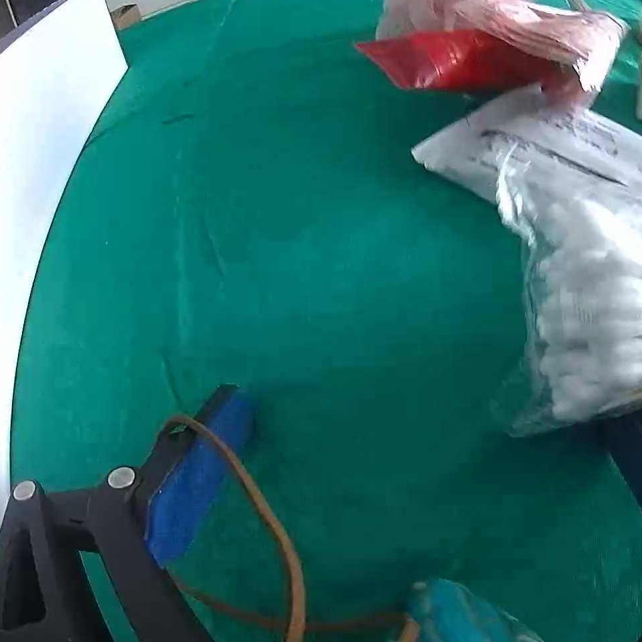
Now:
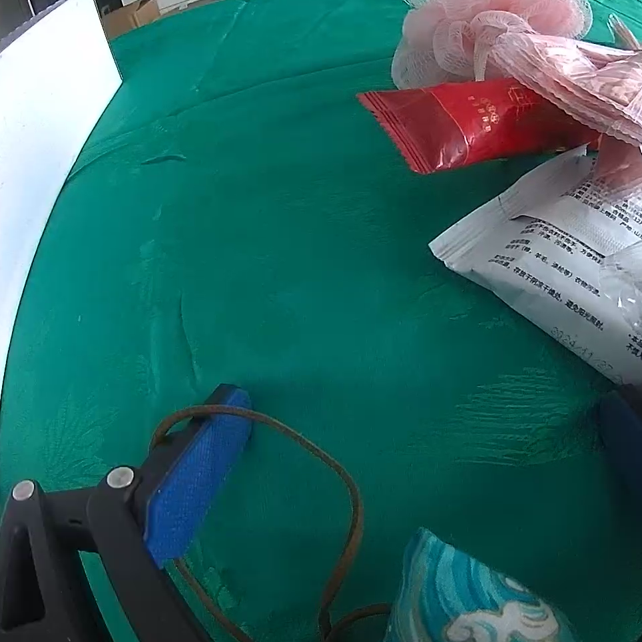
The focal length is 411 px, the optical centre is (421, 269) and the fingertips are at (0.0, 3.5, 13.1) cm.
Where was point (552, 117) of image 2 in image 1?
[507, 56]
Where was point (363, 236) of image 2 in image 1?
[359, 152]
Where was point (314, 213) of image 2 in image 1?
[318, 139]
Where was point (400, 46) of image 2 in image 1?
[382, 16]
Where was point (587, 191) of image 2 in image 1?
[538, 111]
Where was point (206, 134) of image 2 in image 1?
[218, 95]
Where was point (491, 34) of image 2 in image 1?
out of view
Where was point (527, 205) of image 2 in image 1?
[490, 122]
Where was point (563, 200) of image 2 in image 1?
[518, 117]
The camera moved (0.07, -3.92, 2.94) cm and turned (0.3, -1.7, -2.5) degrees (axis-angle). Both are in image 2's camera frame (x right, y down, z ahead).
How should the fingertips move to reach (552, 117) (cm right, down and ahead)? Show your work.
Same point in image 1: (507, 56)
Lens distortion: too large to triangulate
Depth by eye ~ 13.8 cm
Right of the camera ~ 4.8 cm
Down from the camera ~ -5.6 cm
Offset = (right, down, depth) - fingertips = (4.8, -5.6, 13.8) - (0.0, 3.5, 13.1) = (4.8, -9.1, 0.7) cm
Between the fingers? no
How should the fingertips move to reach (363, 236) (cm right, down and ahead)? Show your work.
Same point in image 1: (359, 152)
Lens distortion: small
With the camera's turn undone = (359, 152) rotated by (-0.3, 1.7, 2.5) degrees = (377, 152)
Shift in y = 152 - 236 = -84 px
Pixels from centre = 152 - 269 = -117 px
Depth = (focal length * move down - pixels from centre * move ahead) / shift = (411 * (-3.92) - (-117) * 2.94) / (-84) = (-1611.12 - (-343.98)) / (-84) = -1267.14 / (-84) = 15.1 cm
Right of the camera = (x - centre x) * depth / focal length = (363 - 421) * 15.1 / 411 = -2.1 cm
Down from the camera = (y - centre y) * depth / focal length = (236 - 269) * 15.1 / 411 = -1.2 cm
Offset = (right, down, depth) - fingertips = (-2.1, -1.2, 15.1) - (0.0, 3.5, 13.1) = (-2.1, -4.7, 2.0) cm
Between the fingers? no
